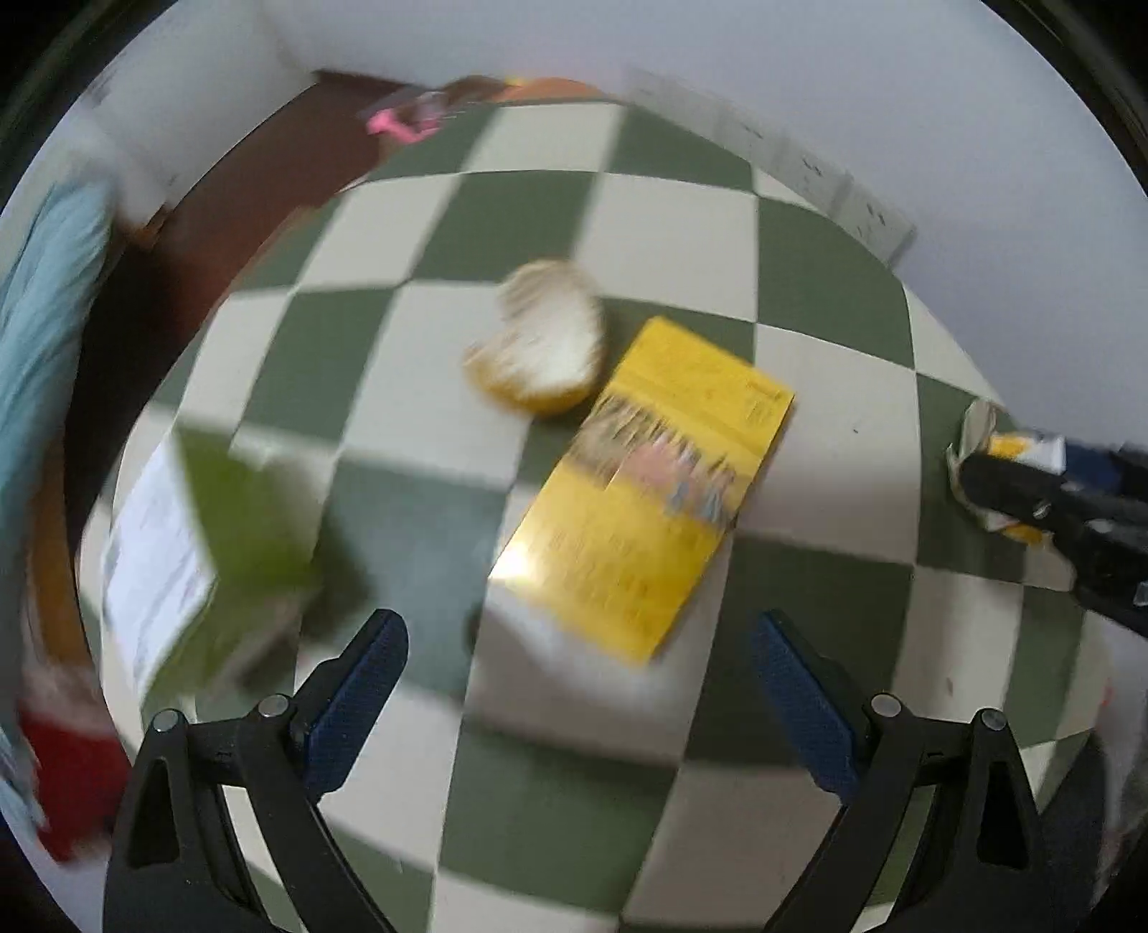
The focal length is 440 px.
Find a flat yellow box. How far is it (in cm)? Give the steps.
Pixel: (646, 496)
Edges: (571, 443), (722, 535)
Size in pixels = √((722 − 571)² + (535 − 443)²) = 177 px
Real size ≈ 6.0 cm
Depth = focal length × real size / size in pixels = 440 × 6.0 / 177 = 14.9 cm
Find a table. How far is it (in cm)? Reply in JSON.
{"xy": [544, 812], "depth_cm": 13.3}
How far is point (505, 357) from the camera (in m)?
0.149
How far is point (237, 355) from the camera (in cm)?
19.3
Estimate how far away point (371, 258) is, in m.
0.193
